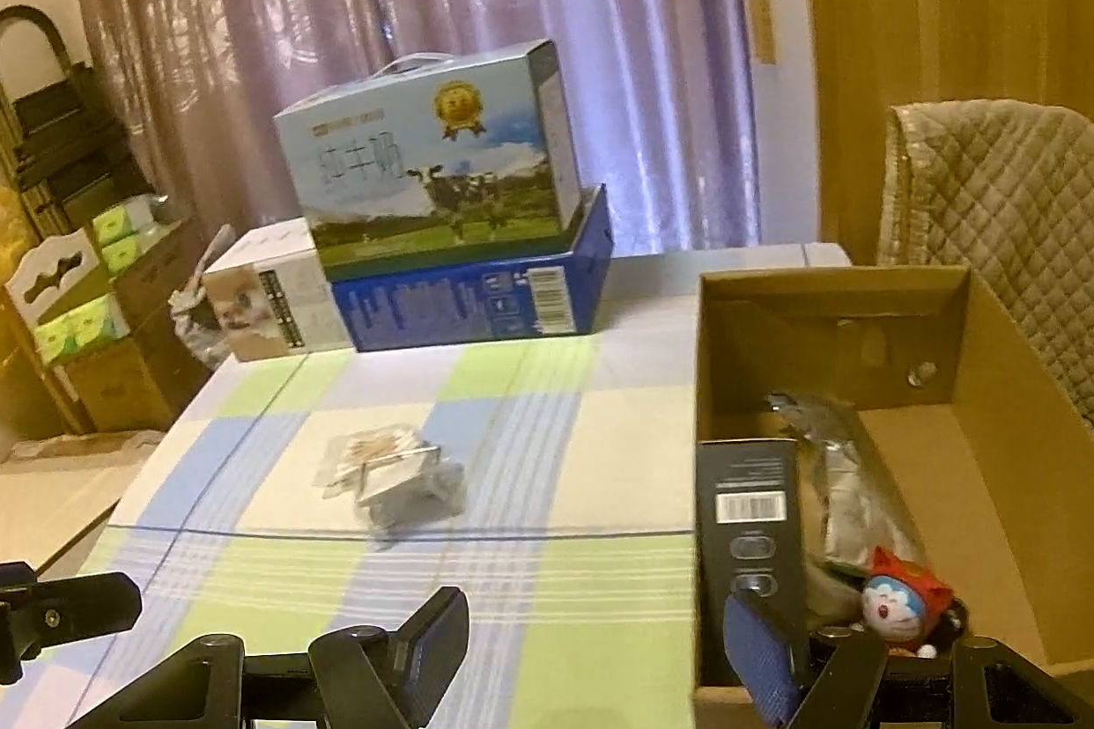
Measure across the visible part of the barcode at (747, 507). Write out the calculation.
Actual span ≈ 3.0 cm
Opposite edges: (716, 509), (786, 506)
Span in the image = √((786 - 716)² + (509 - 506)²) = 70 px
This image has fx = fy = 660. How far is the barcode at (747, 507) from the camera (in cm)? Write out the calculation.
Distance from the camera = focal length · actual span / span in the image = 660 · 3.0 / 70 = 28.3 cm
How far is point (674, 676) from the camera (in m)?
0.37
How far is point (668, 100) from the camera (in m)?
1.40
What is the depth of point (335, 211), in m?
0.62
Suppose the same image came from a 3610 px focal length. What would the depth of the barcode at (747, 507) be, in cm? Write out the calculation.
Distance from the camera = focal length · actual span / span in the image = 3610 · 3.0 / 70 = 154.7 cm
